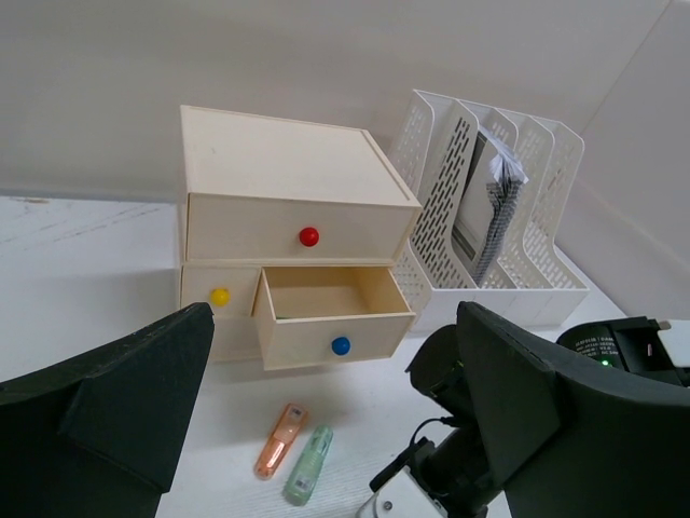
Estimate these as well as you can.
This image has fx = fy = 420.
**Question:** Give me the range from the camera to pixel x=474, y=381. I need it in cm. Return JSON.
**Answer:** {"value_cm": 12.7}

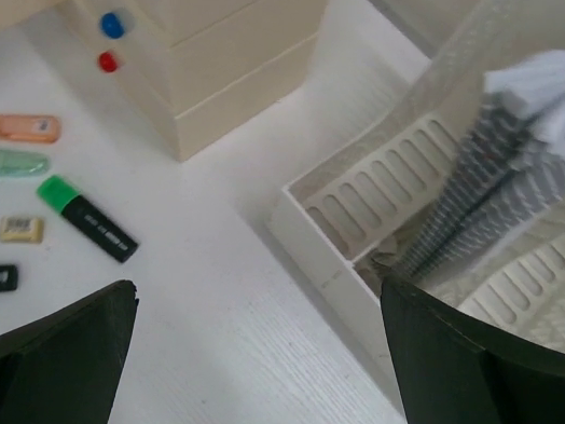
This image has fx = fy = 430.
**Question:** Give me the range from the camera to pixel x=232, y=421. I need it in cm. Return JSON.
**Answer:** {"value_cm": 35.3}

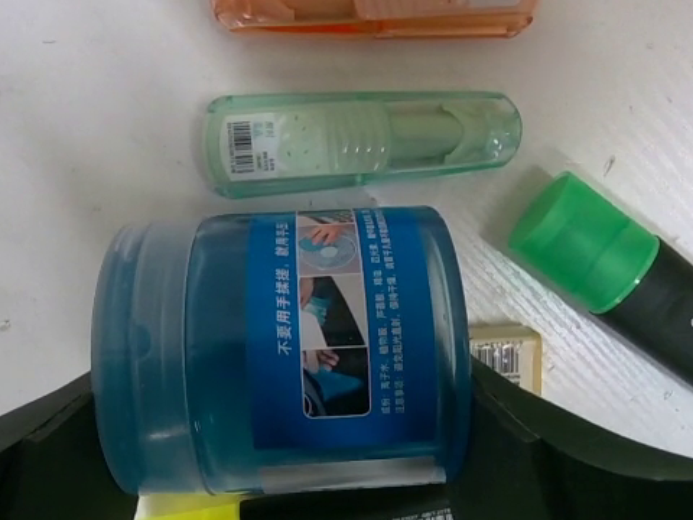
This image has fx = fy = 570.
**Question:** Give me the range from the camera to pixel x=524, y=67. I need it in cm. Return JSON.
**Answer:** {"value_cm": 16.3}

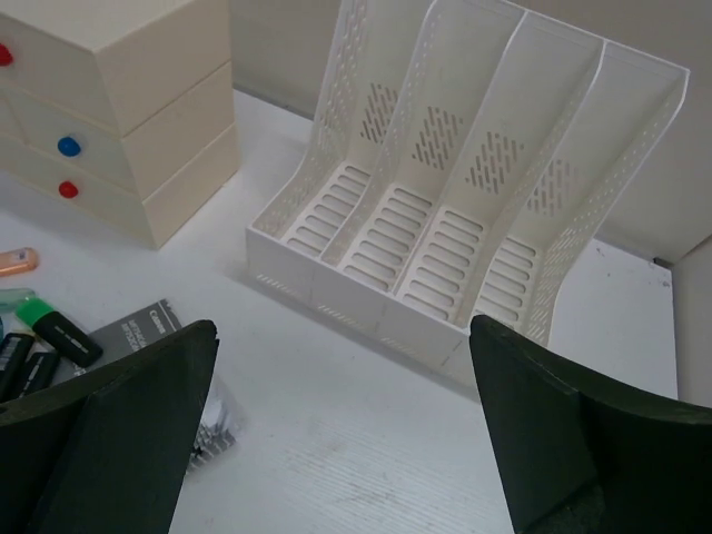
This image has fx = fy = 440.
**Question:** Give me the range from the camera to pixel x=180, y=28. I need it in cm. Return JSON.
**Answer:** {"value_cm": 39.1}

